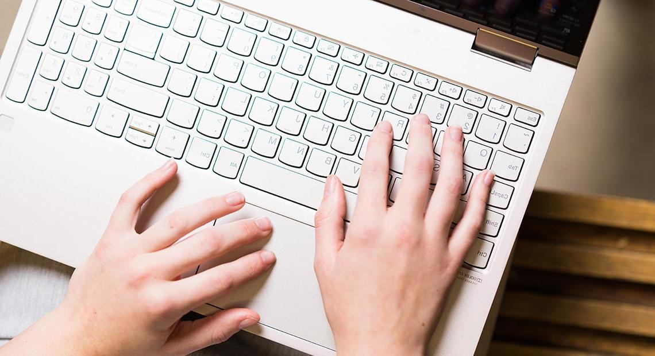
By my estimate, the touchpad is 45 cm from the camera.
The camera is separated from the shift key located at <137, 97> by 45 cm.
The z-distance from the camera to the laptop key located at <288, 185> is 44 cm.
From where the picture was taken, the point at <522, 130> is about 44 cm away.
The image puts the point at <266, 64> at a depth of 45 cm.
The point at <254, 52> has a depth from the camera of 45 cm.
Seen from the camera, the point at <501, 204> lies at a depth of 43 cm.
